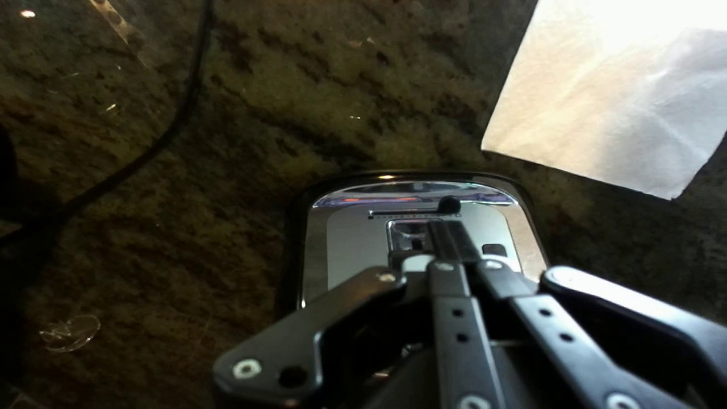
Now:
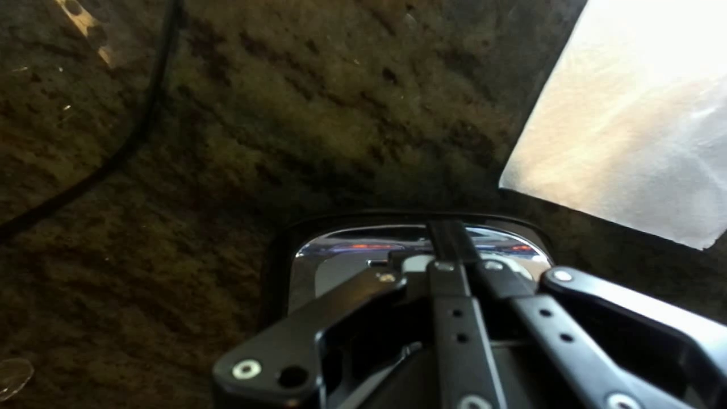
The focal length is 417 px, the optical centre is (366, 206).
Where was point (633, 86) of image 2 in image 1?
[591, 55]
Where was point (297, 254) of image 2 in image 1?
[311, 210]
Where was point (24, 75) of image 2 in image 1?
[91, 73]
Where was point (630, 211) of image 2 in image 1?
[599, 166]
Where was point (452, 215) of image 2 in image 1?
[443, 172]
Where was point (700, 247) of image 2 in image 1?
[668, 198]
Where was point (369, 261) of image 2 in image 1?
[371, 211]
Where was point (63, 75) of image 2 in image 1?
[121, 72]
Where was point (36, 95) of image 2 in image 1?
[100, 90]
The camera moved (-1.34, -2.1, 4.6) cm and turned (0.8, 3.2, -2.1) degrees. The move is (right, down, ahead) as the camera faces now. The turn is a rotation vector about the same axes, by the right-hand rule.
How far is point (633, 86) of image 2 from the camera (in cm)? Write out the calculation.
Same point in image 1: (591, 55)
Lens distortion: small
Without the rotation = (591, 55) rotated by (-0.8, -3.2, 2.1) degrees = (566, 73)
Disparity in x = 566 - 633 = -67 px
Pixels from centre = 566 - 366 = 200 px
Depth = (focal length * move right - pixels from centre * move ahead) / disparity = (417 * (-1.34) - 200 * 4.6) / (-67) = (-558.78 - 920) / (-67) = -1478.78 / (-67) = 22.1 cm
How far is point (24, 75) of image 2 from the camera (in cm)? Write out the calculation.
Same point in image 1: (91, 73)
Lens distortion: small
Without the rotation = (91, 73) rotated by (-0.8, -3.2, 2.1) degrees = (63, 64)
Disparity in x = 63 - 24 = 39 px
Pixels from centre = 63 - 366 = -303 px
Depth = (focal length * move right - pixels from centre * move ahead) / disparity = (417 * (-1.34) - (-303) * 4.6) / 39 = (-558.78 - (-1393.8)) / 39 = 835.02 / 39 = 21.4 cm
